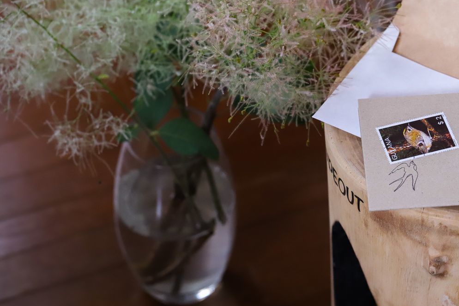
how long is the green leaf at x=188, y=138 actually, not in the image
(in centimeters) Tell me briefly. Somewhere around 6.4 cm.
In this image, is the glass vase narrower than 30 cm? Yes
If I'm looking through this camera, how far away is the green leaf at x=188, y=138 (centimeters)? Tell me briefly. 93.4 cm.
